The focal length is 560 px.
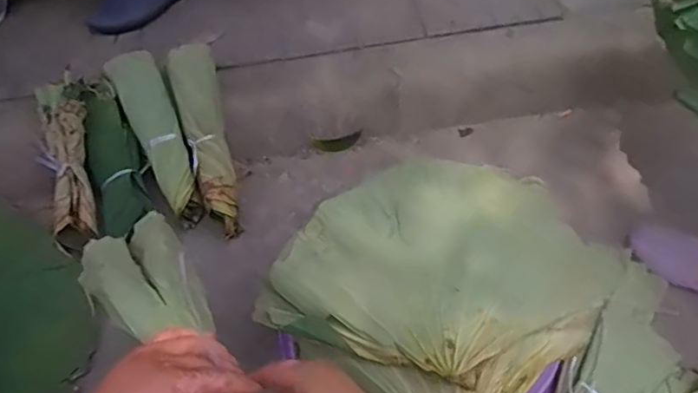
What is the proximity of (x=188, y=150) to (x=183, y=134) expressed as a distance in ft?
0.139

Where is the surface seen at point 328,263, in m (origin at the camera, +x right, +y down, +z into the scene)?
(-0.029, 0.093, 0.779)

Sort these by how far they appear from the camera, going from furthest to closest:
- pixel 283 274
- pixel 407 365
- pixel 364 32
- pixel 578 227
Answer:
pixel 364 32 → pixel 578 227 → pixel 283 274 → pixel 407 365

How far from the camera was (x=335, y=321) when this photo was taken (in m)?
0.742

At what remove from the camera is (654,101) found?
1.211 meters

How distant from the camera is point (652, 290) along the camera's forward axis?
3.127 feet

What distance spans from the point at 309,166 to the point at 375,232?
0.412 m

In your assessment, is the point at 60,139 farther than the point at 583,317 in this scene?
Yes

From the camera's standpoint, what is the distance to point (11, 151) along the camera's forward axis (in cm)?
135.7

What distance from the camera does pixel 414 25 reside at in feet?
3.895

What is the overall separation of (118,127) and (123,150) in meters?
0.066

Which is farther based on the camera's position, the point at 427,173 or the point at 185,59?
the point at 185,59

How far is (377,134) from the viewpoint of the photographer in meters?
1.183

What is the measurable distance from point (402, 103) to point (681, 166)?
534mm

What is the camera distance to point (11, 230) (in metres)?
1.058

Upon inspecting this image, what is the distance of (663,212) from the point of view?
103.9 cm

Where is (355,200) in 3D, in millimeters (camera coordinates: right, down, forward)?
(9, 6, 830)

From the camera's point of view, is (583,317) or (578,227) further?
(578,227)

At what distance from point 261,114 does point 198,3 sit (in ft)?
1.280

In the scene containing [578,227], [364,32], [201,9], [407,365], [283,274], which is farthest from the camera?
[201,9]

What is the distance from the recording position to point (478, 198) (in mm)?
827

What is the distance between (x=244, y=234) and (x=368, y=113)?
361 millimetres

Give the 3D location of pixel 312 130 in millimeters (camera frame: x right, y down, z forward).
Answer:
(-76, -137, 1167)
